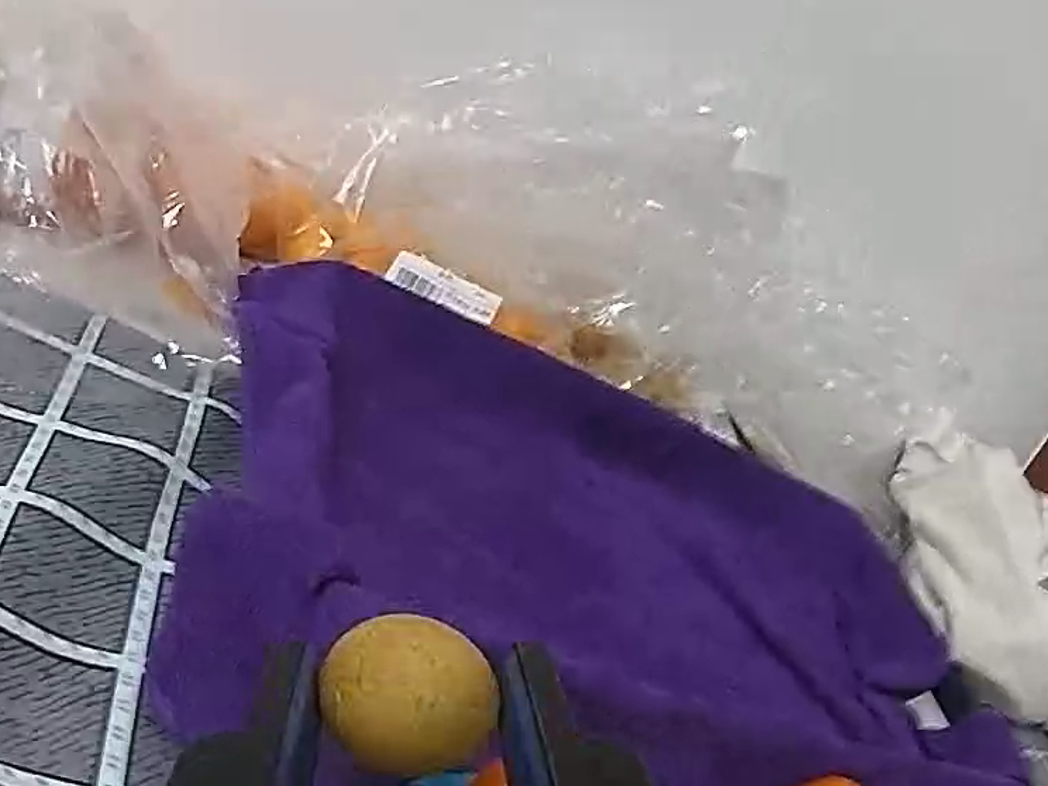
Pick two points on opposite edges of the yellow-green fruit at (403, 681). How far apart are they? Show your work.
Actual span ~ 2.3 cm
Opposite edges: (386, 614), (428, 774)
Span in pixels = sqrt((428 - 386)**2 + (774 - 614)**2) = 165 px
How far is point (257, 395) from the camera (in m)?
0.277
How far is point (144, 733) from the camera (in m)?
0.177
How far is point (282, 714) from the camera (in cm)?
10.1
